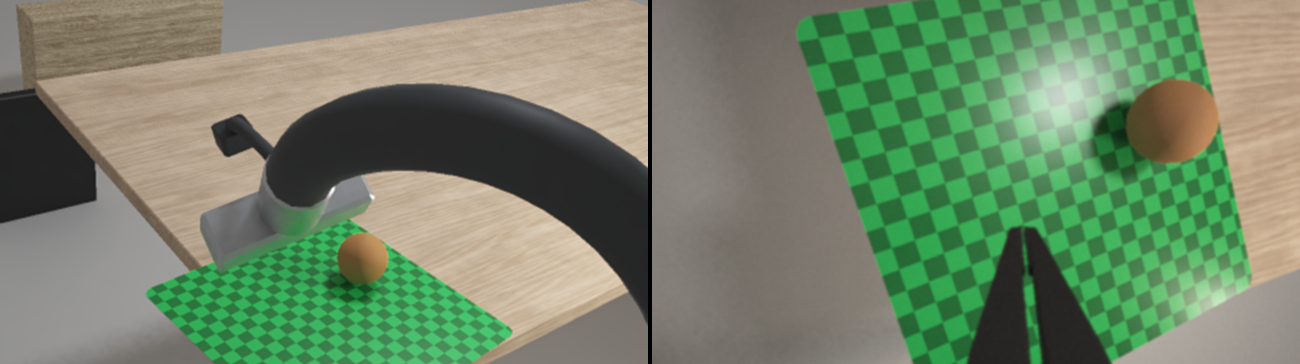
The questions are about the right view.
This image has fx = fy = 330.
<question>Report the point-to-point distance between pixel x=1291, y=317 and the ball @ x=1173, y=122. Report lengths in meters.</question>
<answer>2.036</answer>
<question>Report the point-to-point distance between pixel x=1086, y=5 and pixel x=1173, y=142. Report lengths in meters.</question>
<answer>0.139</answer>
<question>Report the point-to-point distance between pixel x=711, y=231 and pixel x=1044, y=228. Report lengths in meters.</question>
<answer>1.089</answer>
